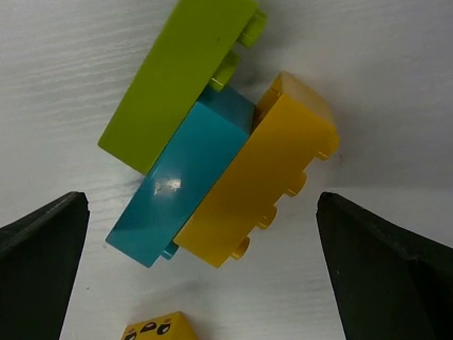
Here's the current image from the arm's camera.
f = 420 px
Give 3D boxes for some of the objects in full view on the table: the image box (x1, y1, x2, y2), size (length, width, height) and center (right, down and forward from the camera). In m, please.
1. blue toy block: [106, 87, 254, 267]; [0.064, 0.022, 0.031]; [-0.015, 0.000, 0.148] m

